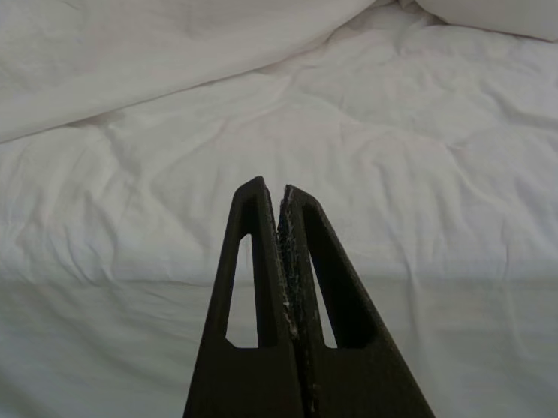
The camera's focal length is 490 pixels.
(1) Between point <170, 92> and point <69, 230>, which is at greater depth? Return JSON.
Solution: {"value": "point <170, 92>"}
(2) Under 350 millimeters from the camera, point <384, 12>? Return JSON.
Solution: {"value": false}
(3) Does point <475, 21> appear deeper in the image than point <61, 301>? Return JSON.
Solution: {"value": true}
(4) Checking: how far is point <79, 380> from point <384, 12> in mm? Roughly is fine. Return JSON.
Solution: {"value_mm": 600}
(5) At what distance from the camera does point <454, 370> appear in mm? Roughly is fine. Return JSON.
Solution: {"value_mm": 423}
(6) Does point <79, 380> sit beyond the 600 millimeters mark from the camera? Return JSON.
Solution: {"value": false}
